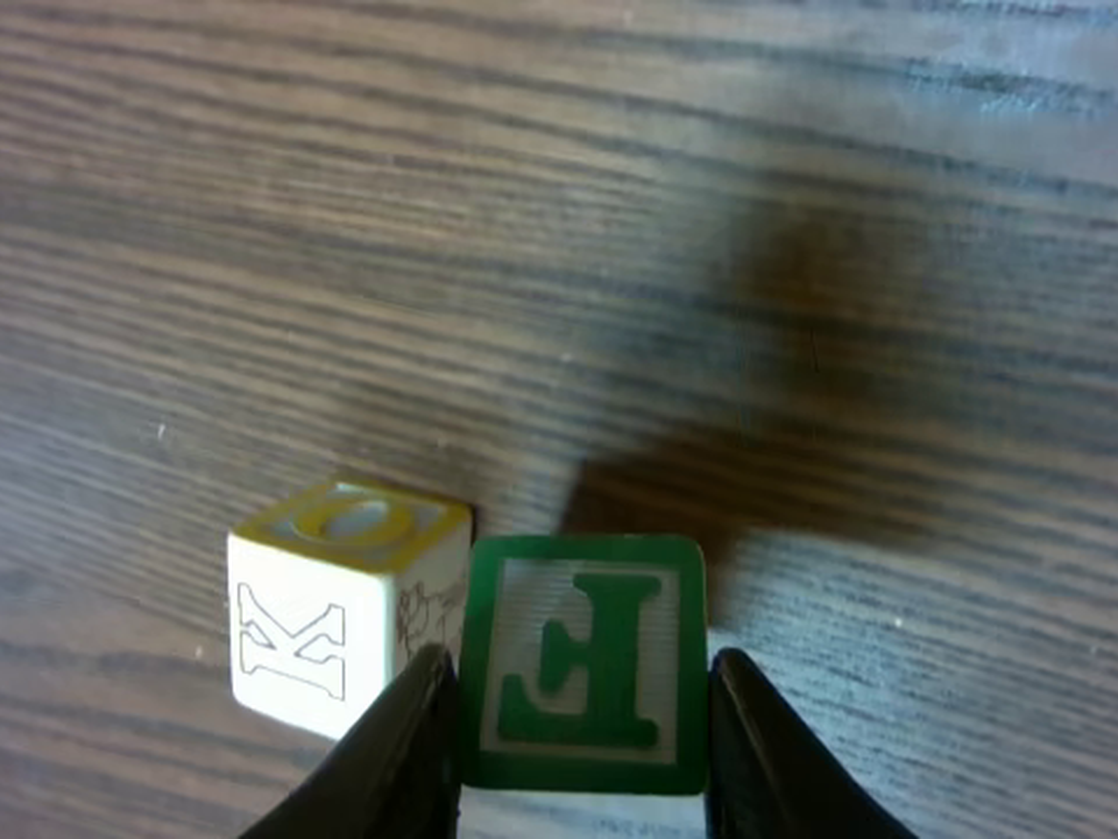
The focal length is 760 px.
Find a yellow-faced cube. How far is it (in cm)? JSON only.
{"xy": [350, 558], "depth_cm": 11.3}
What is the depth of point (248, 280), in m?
0.14
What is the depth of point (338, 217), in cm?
13.0
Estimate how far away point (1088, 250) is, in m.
0.10
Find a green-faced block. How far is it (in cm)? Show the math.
Position in the image: (583, 625)
Edges: (583, 537), (583, 791)
Size in pixels = 791 − 537 = 254 px
Actual size ≈ 2.9 cm
Depth = focal length × actual size ÷ size in pixels = 760 × 2.9 ÷ 254 = 8.7 cm
